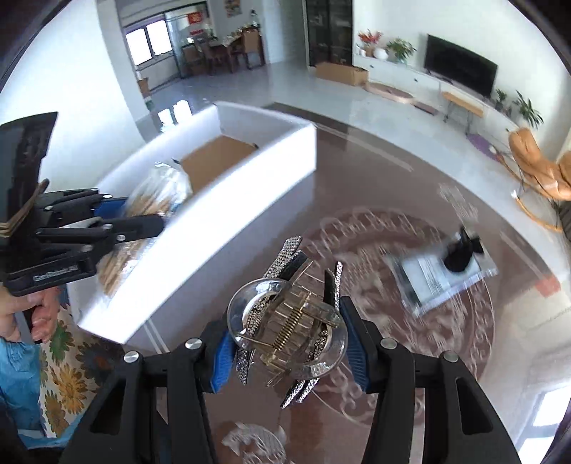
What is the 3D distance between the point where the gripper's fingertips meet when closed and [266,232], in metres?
0.251

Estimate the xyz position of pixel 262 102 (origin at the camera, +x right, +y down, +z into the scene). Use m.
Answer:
(-0.307, -1.536, 2.039)

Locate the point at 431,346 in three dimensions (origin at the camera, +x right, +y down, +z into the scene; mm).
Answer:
(187, 136, 227)

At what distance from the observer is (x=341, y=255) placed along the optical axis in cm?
33.7

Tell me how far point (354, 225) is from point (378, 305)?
0.143 meters

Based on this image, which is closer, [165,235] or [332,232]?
[165,235]

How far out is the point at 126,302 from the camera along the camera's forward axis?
0.244 metres

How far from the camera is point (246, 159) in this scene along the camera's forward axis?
31.2cm

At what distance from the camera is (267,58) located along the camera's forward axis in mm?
3166

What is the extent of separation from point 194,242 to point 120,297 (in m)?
0.142

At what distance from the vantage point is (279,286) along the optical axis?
4.50 inches

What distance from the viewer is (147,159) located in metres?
0.428

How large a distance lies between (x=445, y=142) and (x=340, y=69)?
1.636m

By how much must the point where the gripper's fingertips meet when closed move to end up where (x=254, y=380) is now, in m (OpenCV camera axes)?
(-0.048, 0.141, 0.116)

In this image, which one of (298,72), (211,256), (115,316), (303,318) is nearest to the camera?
(303,318)

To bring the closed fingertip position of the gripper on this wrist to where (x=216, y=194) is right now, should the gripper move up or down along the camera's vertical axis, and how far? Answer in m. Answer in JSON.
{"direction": "up", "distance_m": 0.107}

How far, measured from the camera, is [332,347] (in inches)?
3.82

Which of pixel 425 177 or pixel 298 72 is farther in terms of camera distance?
pixel 298 72

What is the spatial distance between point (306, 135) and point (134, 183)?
41.2 centimetres

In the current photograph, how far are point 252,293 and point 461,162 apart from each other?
2.052 meters

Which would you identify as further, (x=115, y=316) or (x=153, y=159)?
(x=153, y=159)

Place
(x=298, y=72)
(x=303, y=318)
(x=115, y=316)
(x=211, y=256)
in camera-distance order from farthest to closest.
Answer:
(x=298, y=72)
(x=211, y=256)
(x=115, y=316)
(x=303, y=318)

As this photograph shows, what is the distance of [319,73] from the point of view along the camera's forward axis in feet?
7.608

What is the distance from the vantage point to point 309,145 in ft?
1.266

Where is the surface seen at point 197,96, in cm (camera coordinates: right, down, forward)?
(-135.1, -214.0, 246.6)

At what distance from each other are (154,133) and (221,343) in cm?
274.7

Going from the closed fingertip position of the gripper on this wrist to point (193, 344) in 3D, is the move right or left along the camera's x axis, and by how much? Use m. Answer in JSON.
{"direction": "left", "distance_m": 0.041}
